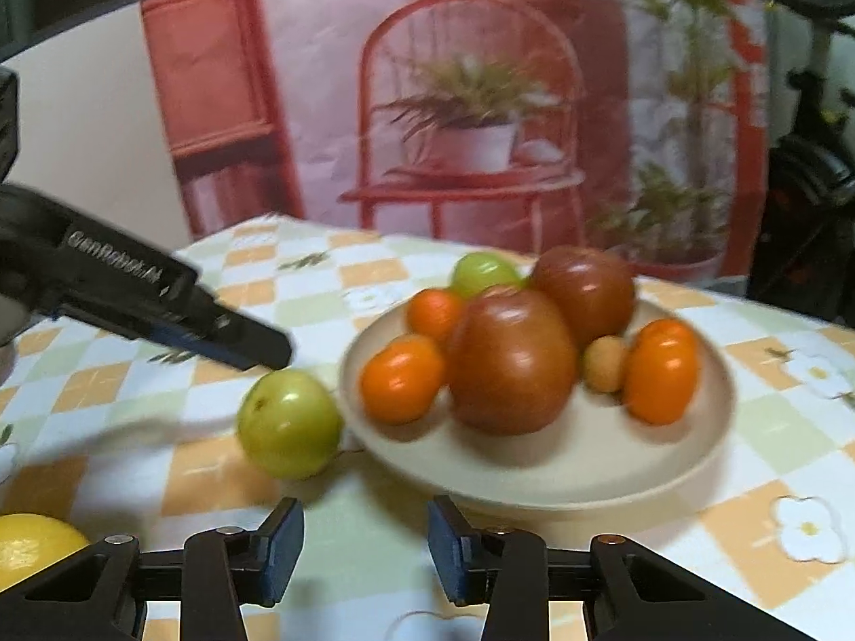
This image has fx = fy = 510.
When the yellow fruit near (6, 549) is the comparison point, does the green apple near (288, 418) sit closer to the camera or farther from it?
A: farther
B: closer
A
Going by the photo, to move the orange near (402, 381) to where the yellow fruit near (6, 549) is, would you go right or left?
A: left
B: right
A
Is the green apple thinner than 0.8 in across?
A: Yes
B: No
B
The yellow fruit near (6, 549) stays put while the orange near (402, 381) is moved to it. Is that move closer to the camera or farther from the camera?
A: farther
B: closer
B
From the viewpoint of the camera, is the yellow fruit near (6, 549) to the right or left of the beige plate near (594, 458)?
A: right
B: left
B
